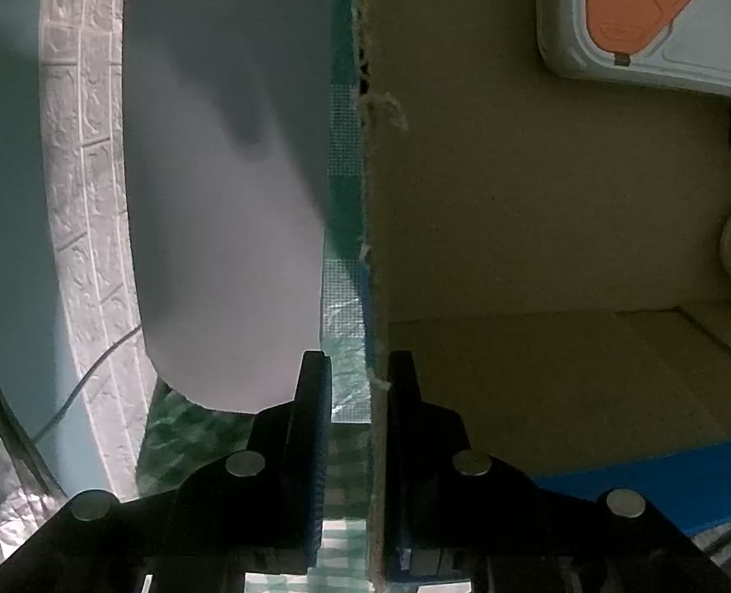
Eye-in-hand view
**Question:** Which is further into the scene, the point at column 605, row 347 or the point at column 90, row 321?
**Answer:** point at column 90, row 321

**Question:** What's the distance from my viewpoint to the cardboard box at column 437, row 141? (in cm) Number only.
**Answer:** 15

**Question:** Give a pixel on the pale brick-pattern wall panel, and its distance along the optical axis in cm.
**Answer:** column 82, row 51, 44 centimetres

